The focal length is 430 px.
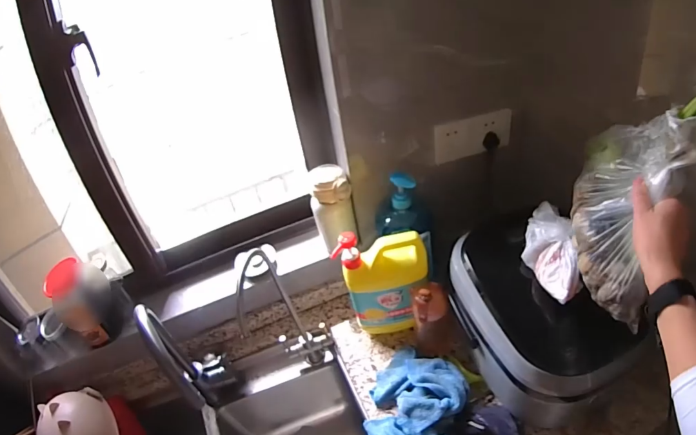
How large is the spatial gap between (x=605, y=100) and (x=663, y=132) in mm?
559

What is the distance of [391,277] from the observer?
2.385 feet

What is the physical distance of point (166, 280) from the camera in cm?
92.8

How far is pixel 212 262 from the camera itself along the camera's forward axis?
92.2 centimetres

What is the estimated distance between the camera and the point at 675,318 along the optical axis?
0.318 metres

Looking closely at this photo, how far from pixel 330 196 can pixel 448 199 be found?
0.231 meters

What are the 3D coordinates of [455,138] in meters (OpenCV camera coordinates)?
(0.205, -0.156, 0.801)

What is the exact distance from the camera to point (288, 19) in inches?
27.51

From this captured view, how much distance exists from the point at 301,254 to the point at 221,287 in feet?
0.632

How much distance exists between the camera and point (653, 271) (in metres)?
0.354

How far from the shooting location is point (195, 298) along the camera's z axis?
34.13 inches

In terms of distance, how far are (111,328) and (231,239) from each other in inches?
13.51

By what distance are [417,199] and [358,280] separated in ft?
0.686

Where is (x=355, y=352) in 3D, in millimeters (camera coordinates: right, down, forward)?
(9, 267, 821)

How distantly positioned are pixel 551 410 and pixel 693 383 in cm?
32.2

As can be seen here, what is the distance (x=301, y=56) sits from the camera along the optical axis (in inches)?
29.01

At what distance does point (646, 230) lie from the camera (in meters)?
0.378

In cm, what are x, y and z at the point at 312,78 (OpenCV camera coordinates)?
(-7.5, -25.6, 75.8)
